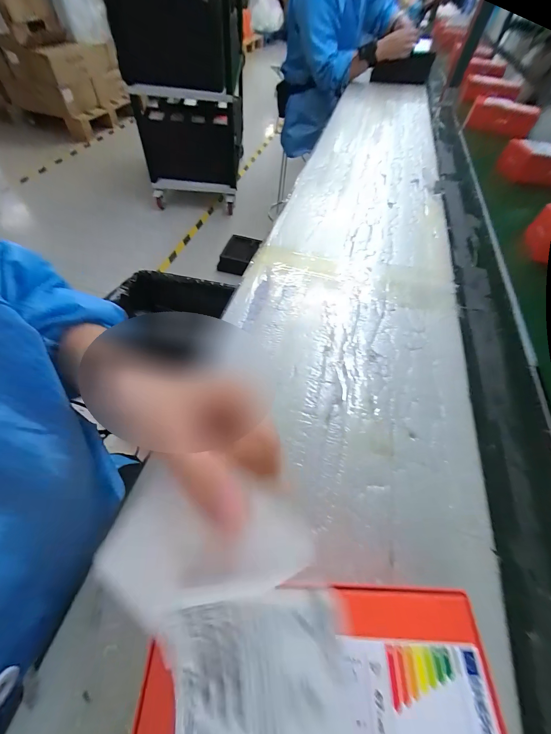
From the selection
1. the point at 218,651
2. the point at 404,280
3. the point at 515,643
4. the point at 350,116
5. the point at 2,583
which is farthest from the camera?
the point at 350,116

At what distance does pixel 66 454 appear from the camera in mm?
223

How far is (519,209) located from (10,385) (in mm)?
997

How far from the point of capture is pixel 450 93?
92.6 centimetres

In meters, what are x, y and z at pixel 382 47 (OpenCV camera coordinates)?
(0.354, -1.060, 0.960)

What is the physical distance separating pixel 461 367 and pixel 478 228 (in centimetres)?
33.5

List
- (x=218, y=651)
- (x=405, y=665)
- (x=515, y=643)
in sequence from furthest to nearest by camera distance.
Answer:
1. (x=515, y=643)
2. (x=405, y=665)
3. (x=218, y=651)

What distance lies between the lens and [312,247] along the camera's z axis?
480mm

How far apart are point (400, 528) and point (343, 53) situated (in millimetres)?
1462

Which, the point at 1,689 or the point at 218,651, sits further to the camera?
the point at 1,689

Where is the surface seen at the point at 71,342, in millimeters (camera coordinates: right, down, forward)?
(-178, -22, 252)

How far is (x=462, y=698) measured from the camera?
14.6 centimetres

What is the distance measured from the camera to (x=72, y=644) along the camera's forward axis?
0.197 meters

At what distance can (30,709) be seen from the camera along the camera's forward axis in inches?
7.01

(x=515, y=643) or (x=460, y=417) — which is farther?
(x=460, y=417)

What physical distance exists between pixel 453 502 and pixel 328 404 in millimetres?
139

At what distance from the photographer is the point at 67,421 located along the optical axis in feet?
0.745

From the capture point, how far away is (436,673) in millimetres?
151

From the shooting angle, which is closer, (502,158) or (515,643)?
(515,643)

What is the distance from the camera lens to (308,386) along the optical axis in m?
0.323

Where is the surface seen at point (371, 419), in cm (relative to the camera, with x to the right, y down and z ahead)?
(9.9, 5.4, 30.1)

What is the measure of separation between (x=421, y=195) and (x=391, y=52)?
2.692 ft

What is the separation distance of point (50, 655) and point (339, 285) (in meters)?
0.457
